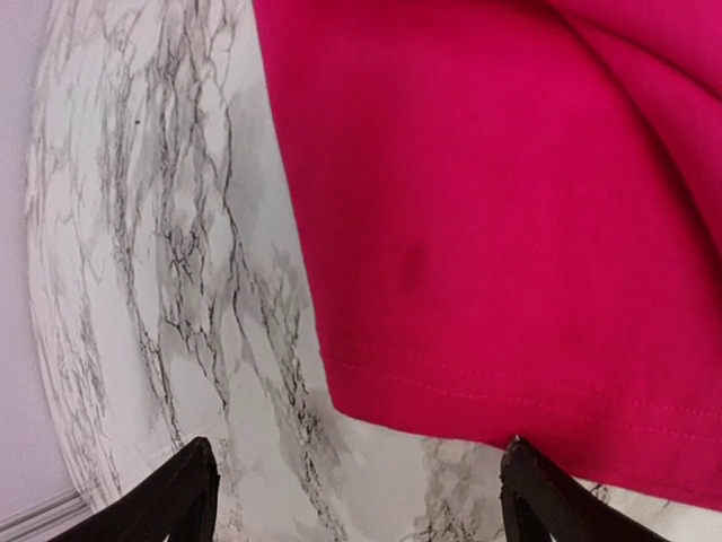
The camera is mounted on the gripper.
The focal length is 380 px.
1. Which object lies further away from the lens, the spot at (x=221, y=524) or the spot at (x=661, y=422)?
The spot at (x=221, y=524)
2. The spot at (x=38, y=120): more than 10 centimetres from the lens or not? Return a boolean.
True
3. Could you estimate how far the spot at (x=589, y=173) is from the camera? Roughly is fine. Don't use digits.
Seven centimetres
